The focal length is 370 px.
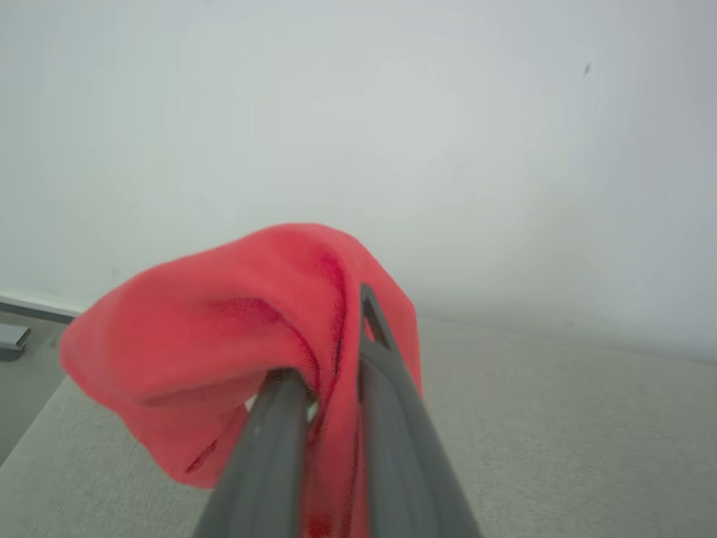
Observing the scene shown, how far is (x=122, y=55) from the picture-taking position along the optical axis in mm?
381

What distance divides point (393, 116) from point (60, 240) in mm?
572

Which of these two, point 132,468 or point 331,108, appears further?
point 331,108

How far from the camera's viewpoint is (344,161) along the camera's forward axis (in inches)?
17.00

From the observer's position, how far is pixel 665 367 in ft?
1.353

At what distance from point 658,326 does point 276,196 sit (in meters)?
0.581

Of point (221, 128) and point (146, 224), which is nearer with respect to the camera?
point (221, 128)

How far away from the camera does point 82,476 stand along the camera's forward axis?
0.240 m

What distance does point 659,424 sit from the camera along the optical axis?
0.346 m

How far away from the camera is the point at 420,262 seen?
511mm

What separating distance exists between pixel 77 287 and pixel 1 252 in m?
0.144

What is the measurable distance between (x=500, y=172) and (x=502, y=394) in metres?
0.243

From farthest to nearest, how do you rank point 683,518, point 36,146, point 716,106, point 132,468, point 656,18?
point 36,146
point 716,106
point 656,18
point 683,518
point 132,468

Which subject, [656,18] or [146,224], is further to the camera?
[146,224]

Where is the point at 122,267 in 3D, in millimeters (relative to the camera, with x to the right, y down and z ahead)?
(-404, -3, 583)

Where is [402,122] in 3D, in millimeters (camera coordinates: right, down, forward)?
(48, -160, 399)

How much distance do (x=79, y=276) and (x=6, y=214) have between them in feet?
0.476

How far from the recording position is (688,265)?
47.3cm

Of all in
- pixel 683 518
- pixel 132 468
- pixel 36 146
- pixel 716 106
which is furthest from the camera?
pixel 36 146

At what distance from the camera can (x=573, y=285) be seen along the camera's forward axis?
510 millimetres

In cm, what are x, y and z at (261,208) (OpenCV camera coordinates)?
(-13.2, -8.3, 48.1)

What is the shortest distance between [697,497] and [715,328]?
35.2 cm

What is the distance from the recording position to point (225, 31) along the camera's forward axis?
1.184ft
